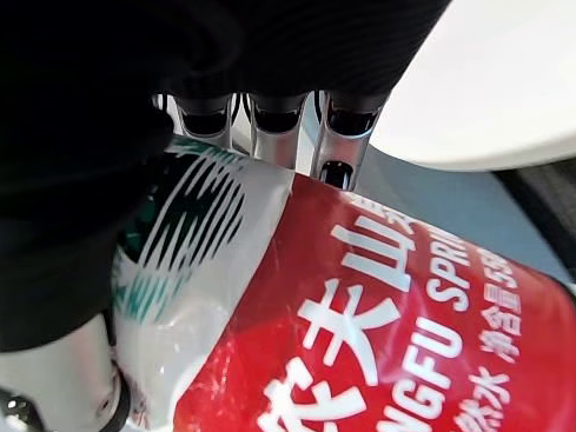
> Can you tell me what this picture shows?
A close-up of a robotic hand with black and silver parts against a water bottle with a red, white and green label, with a pale rounded object behind.
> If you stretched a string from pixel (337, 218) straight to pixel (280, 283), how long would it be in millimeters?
approximately 21 mm
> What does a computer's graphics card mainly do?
Renders images for the display
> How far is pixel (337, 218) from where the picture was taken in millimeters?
approximately 88 mm
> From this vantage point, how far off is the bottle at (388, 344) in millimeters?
approximately 76 mm
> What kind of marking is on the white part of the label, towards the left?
It has a dark green shape crossed by thin white slanting lines.
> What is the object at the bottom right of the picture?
A bottle of spring water
